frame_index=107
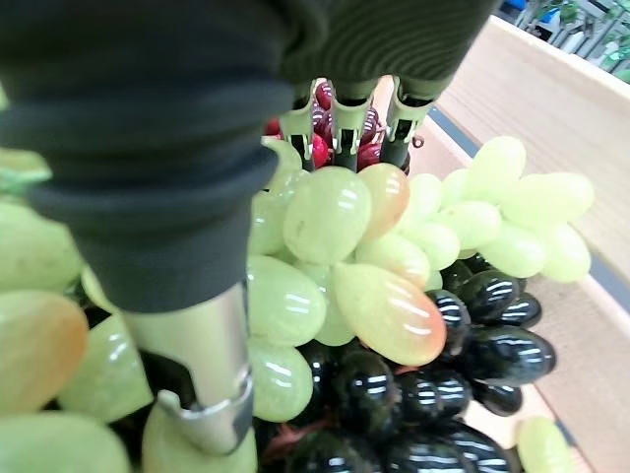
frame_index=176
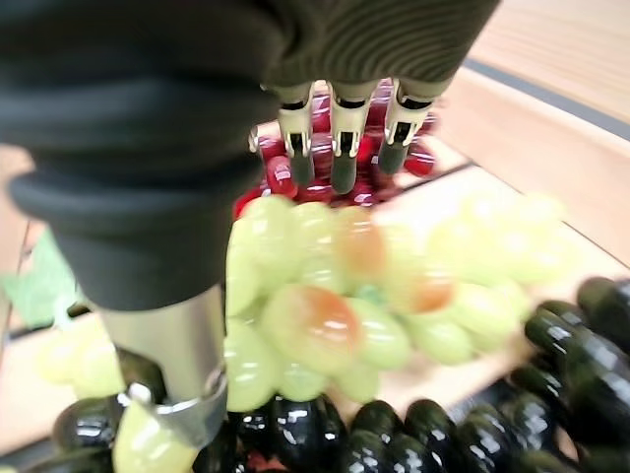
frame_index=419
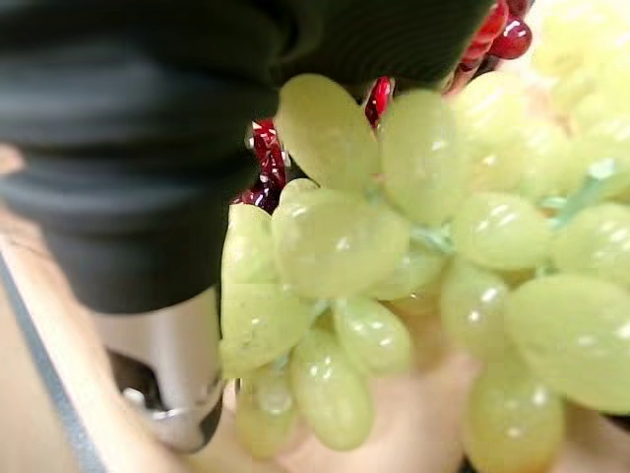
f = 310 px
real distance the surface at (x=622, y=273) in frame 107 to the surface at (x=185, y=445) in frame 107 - 282 mm
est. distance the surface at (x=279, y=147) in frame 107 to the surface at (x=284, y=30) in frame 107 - 99 mm
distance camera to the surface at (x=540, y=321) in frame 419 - 68 mm
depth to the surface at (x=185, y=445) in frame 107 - 77 mm
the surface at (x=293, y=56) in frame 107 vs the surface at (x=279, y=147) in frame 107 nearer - the surface at (x=293, y=56) in frame 107
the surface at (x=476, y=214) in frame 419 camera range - 79 mm
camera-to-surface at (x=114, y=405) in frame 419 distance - 72 mm
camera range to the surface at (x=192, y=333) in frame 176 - 69 mm
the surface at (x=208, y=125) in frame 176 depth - 48 mm
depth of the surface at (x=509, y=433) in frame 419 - 68 mm
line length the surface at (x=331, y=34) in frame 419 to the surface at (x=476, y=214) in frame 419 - 54 mm
